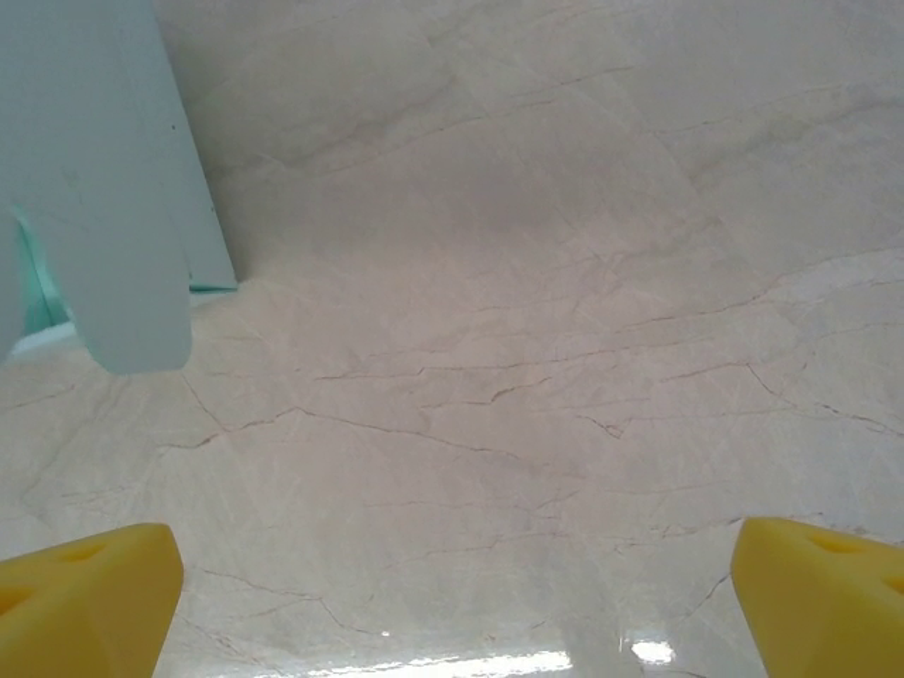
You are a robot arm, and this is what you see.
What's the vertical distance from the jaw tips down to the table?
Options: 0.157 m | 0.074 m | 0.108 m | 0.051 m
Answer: 0.157 m
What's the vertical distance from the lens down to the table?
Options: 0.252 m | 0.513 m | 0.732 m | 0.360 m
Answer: 0.252 m
